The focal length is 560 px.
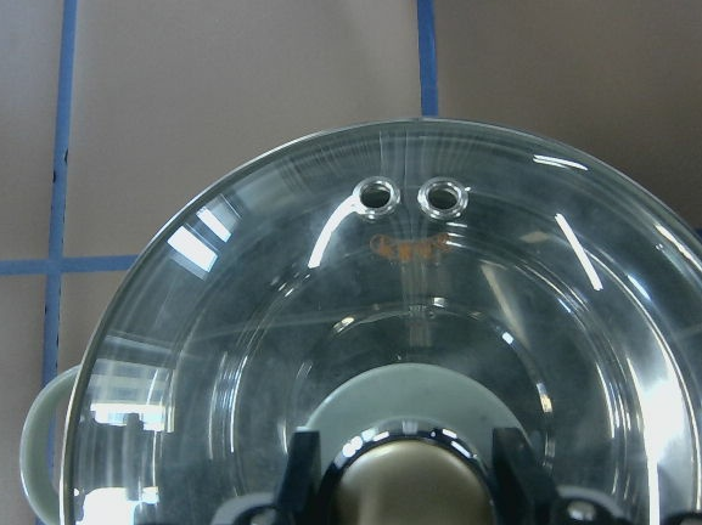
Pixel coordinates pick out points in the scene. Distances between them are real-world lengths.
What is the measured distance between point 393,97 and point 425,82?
22mm

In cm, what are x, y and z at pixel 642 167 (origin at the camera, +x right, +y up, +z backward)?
(17.2, 5.6, -32.5)

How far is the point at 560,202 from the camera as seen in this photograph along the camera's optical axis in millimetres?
197

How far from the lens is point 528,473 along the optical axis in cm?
12.8

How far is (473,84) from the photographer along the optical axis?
0.345 meters

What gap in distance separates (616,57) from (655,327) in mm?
217

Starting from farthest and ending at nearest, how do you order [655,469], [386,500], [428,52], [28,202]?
[28,202], [428,52], [655,469], [386,500]

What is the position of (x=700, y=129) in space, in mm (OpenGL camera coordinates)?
(206, 79, -323)

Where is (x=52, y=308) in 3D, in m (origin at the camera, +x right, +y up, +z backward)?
(-0.190, -0.029, -0.364)

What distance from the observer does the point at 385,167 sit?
207mm

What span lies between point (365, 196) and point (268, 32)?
0.213m

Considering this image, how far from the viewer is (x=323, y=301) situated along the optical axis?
21.1 centimetres

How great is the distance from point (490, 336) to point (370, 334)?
44 millimetres

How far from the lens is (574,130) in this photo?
1.092 feet

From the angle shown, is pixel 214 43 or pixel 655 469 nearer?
pixel 655 469

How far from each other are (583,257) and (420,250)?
0.188ft

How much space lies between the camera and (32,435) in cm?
22.8

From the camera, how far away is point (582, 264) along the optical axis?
0.196 metres

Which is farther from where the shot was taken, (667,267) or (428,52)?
(428,52)

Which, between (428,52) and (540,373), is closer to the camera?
(540,373)

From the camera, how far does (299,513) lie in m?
0.118

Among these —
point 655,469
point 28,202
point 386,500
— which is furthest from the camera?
point 28,202

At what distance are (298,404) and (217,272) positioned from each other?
0.056 meters
